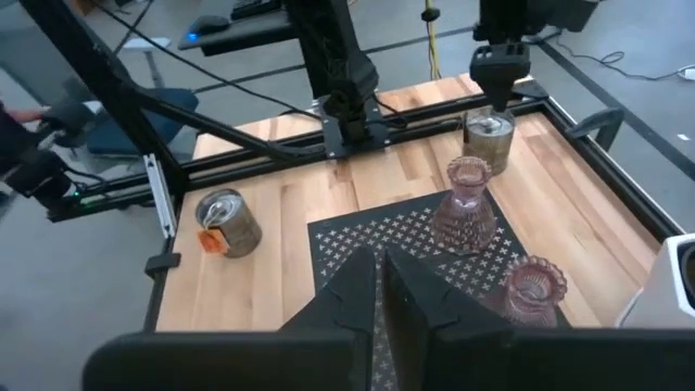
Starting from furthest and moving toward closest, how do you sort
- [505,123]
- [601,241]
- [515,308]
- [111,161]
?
[111,161] → [505,123] → [601,241] → [515,308]

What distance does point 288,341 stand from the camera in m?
0.035

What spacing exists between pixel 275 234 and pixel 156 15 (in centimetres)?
411.0

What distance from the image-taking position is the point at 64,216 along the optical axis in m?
0.720

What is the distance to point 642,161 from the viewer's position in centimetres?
160.4

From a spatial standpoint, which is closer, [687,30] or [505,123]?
[505,123]

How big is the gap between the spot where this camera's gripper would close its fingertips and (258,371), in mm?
76

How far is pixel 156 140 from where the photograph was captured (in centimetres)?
62.6

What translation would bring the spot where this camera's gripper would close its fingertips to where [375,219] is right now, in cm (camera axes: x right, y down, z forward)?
(2.5, 0.8, 30.3)

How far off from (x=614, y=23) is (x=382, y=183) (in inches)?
109.19

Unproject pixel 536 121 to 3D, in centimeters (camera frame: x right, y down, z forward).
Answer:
(36.8, -14.6, 66.8)

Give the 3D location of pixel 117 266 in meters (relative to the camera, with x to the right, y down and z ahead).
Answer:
(-1.121, 0.341, 1.730)

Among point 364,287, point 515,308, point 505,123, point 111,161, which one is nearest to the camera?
point 364,287

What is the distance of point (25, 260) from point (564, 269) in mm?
2471

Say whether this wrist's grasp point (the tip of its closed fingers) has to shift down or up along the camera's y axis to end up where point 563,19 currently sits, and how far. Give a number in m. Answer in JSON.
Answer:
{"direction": "up", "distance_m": 0.204}

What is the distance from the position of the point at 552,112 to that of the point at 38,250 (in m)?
2.463

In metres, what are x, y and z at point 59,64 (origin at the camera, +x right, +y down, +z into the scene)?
(-1.382, -0.645, 1.690)

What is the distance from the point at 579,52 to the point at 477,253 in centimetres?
252.8

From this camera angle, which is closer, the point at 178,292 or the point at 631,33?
the point at 178,292

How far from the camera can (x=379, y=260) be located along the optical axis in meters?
0.091

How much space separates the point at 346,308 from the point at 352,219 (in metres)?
0.353

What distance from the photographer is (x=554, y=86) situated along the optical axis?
2066 millimetres

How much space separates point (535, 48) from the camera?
7.772ft

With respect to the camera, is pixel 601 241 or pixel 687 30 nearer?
pixel 601 241

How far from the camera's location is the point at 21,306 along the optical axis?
1680mm

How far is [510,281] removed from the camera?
25.0 centimetres

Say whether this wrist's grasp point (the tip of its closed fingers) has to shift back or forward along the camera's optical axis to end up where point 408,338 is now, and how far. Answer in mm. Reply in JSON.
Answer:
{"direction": "back", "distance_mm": 33}
